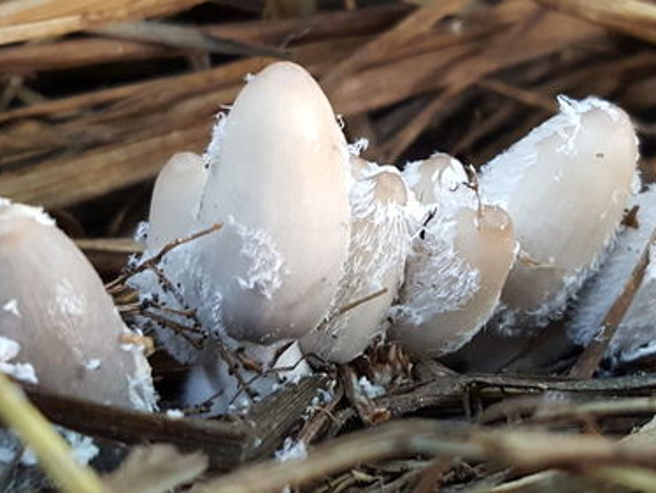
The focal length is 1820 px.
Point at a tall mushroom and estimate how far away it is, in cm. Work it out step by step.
Position in the image: (260, 230)
Opposite edges: (207, 395), (306, 72)
Apparent size = √((306 - 207)² + (395 - 72)²) = 338 px
Actual size ≈ 3.8 cm
Depth = focal length × actual size / apparent size = 1820 × 3.8 / 338 = 20.5 cm
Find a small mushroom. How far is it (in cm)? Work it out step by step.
Position in the image: (44, 328)
Opposite edges: (6, 202), (83, 458)
Apparent size = √((83 - 6)² + (458 - 202)²) = 267 px
Actual size ≈ 2.9 cm
Depth = focal length × actual size / apparent size = 1820 × 2.9 / 267 = 19.8 cm
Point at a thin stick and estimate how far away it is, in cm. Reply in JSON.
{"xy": [618, 309], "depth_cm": 24.5}
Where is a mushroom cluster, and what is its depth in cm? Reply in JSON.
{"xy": [356, 251], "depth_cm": 21.6}
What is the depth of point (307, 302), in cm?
20.8
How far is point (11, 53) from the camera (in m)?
0.288
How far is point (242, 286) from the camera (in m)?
0.206
